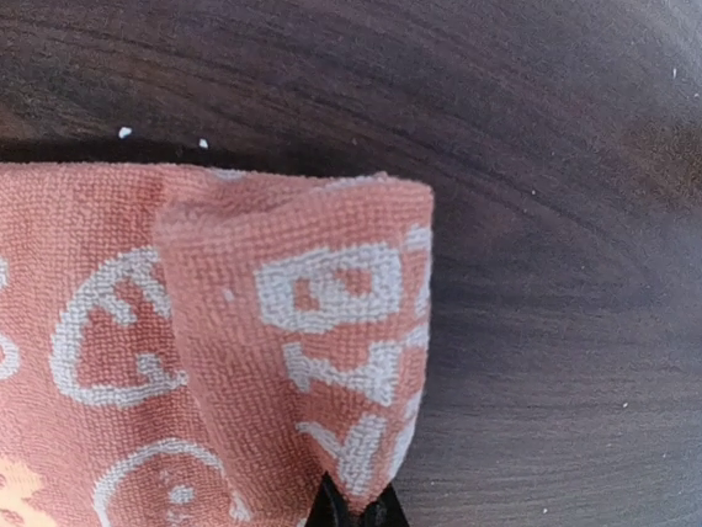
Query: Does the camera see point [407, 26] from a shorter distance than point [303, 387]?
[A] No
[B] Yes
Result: A
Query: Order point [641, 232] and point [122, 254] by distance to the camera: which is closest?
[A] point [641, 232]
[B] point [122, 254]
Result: B
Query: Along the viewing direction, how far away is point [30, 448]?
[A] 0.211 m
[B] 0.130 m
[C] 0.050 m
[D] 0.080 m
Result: D
